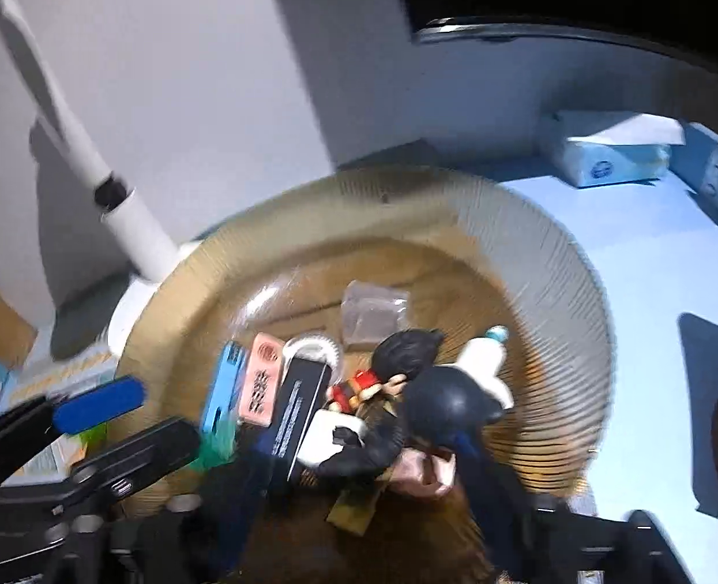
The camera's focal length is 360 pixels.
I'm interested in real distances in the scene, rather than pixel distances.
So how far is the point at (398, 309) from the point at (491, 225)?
8.3 cm.
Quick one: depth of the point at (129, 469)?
8.6 cm.
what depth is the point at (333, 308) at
26.5 cm.
